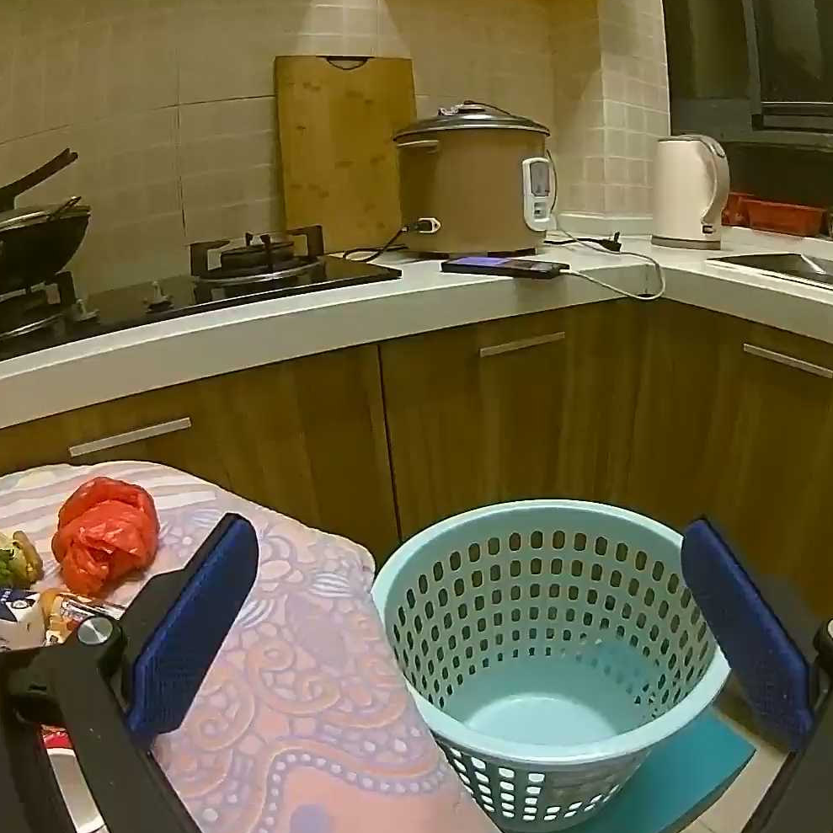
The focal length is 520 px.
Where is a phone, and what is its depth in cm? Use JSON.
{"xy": [504, 267], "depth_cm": 64.4}
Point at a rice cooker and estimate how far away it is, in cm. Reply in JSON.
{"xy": [474, 178], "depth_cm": 76.4}
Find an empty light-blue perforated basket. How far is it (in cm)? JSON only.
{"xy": [546, 642], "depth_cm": 49.8}
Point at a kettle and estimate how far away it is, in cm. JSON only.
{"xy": [689, 191], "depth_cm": 94.6}
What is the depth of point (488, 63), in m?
1.139
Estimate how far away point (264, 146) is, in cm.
93.5
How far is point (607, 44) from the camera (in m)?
1.088
